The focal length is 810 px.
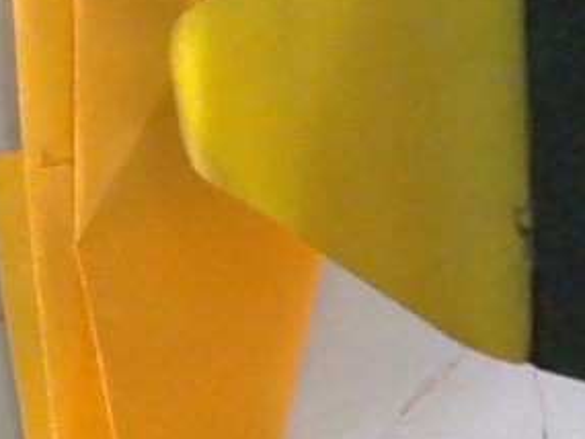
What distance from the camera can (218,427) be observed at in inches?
3.43

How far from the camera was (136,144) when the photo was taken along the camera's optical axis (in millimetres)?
79

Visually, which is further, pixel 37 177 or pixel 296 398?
pixel 296 398

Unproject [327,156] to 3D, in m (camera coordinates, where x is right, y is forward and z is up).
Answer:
(0.003, 0.064, 0.005)

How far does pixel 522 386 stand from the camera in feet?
0.456

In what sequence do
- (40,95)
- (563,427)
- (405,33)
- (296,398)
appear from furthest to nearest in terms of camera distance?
(563,427) → (296,398) → (40,95) → (405,33)

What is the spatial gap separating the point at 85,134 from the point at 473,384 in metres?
0.079

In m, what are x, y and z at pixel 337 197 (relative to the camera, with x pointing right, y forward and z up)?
(0.004, 0.064, 0.002)

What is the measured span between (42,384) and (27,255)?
12 millimetres

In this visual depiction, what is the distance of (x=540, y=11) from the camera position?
0.048 meters

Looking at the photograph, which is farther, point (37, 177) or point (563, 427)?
point (563, 427)

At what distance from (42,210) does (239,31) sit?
2.5 cm

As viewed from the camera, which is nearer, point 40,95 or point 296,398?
point 40,95

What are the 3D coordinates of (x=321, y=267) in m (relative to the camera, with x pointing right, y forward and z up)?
(0.004, 0.098, -0.006)

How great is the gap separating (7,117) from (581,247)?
52 mm

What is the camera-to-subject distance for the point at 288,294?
92 millimetres

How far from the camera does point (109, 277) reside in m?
0.078

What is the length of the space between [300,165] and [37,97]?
0.026m

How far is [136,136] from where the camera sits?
0.261ft

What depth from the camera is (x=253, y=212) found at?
0.289ft

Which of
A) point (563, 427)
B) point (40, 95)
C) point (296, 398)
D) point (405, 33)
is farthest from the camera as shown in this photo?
point (563, 427)

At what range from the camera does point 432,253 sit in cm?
5.8
